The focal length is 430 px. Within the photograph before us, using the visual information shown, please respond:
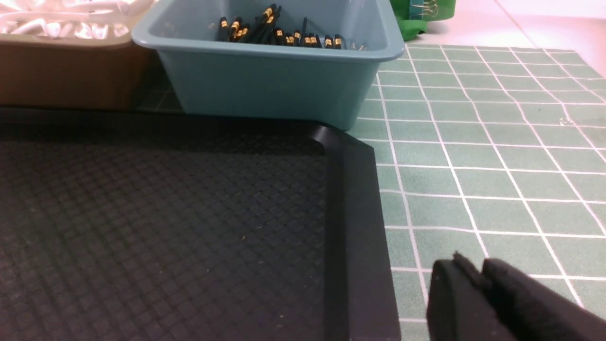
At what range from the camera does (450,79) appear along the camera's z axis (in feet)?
1.726

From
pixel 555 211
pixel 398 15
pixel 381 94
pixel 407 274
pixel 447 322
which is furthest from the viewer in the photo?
pixel 398 15

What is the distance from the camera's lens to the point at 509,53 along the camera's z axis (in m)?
0.595

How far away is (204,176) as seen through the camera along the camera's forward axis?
361 mm

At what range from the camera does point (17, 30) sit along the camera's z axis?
40.5 cm

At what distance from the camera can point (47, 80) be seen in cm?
38.4

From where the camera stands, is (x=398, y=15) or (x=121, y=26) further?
(x=398, y=15)

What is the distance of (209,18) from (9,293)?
38.5 centimetres

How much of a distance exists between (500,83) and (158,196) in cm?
41.3

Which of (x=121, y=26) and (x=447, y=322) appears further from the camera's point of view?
(x=121, y=26)

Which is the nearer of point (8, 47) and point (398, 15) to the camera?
point (8, 47)

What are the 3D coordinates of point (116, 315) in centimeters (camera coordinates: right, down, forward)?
(-11.6, 8.2, 25.7)

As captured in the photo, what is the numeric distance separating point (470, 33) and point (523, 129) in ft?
0.894

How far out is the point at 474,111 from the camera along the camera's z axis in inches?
18.39

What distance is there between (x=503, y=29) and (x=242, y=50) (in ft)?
1.656

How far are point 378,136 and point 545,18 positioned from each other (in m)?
0.493

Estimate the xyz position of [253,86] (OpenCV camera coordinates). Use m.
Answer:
(-0.051, -0.081, 0.378)

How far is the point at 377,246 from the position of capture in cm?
27.3

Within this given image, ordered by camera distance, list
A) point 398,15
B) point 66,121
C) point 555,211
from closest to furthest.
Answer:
1. point 555,211
2. point 66,121
3. point 398,15

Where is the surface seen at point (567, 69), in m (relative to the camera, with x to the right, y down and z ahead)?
(0.332, -0.141, 0.559)

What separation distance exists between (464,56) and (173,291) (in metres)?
0.490

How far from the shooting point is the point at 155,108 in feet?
1.478

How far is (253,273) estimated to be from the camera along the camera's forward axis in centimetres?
28.3
